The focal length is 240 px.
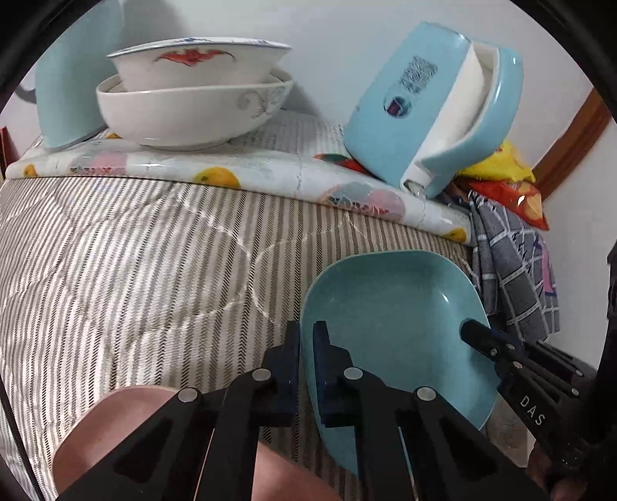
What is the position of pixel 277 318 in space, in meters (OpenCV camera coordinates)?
(-0.017, 0.031, 0.144)

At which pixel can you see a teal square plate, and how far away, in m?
[386,320], 0.156 m

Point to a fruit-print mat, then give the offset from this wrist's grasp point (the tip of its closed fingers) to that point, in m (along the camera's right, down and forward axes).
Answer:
[270, 181], offset (-0.026, -0.101, 0.041)

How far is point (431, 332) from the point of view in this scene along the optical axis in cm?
15.8

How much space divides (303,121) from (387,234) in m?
0.19

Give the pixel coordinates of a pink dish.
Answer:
[116,424]

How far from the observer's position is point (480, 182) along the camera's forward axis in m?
0.27

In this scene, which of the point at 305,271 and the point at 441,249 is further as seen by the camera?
the point at 441,249

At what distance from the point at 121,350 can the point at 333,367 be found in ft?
0.40

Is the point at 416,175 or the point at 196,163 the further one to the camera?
the point at 416,175

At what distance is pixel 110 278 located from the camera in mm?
119

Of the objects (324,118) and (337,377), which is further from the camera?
(324,118)

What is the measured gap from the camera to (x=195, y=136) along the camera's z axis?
143 millimetres

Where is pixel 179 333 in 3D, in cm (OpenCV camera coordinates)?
(-7.3, 3.8, 12.1)

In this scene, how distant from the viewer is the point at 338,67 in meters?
0.23

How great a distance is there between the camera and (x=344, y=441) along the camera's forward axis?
0.334 ft

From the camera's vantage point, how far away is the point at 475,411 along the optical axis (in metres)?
0.11

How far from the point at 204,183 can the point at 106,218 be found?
87 millimetres

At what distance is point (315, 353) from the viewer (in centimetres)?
9.3
